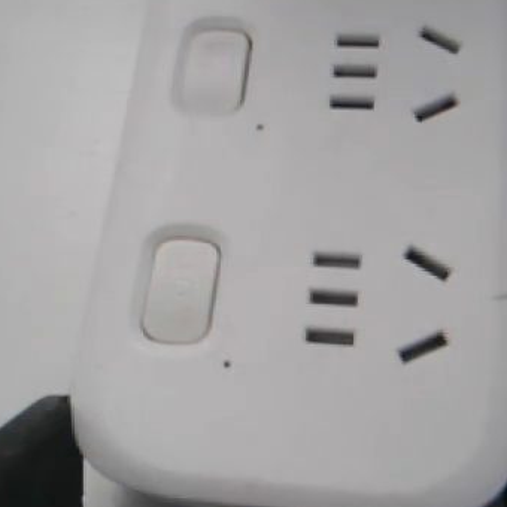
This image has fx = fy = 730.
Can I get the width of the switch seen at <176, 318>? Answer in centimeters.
1.1 cm
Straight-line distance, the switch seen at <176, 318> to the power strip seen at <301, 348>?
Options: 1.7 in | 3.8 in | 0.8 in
0.8 in
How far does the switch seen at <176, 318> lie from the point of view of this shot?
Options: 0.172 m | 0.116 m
0.116 m
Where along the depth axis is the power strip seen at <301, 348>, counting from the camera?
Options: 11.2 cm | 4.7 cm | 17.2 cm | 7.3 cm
11.2 cm
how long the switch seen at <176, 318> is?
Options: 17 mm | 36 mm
17 mm
